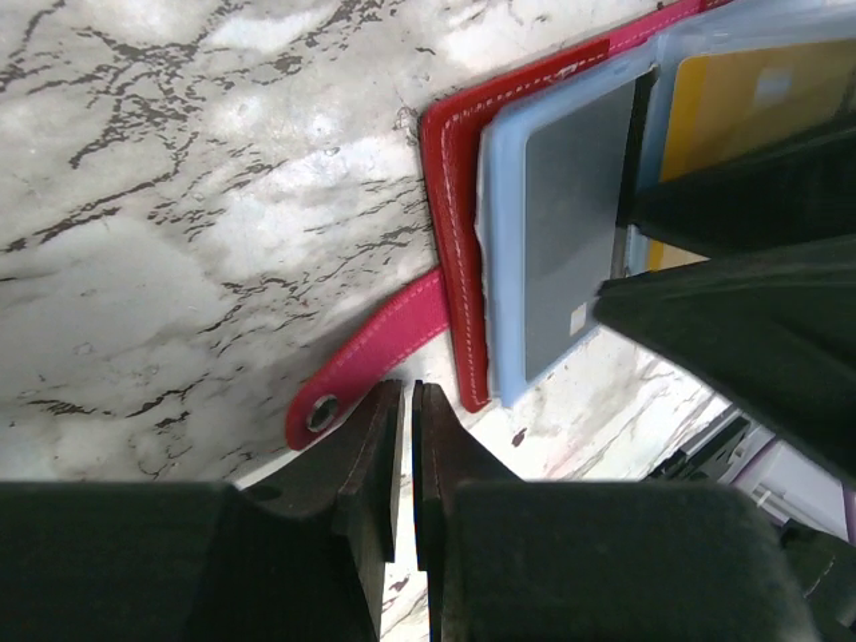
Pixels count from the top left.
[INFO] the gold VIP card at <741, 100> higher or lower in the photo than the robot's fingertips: higher
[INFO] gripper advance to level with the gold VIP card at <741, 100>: 62 millimetres
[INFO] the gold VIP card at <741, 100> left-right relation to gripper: right
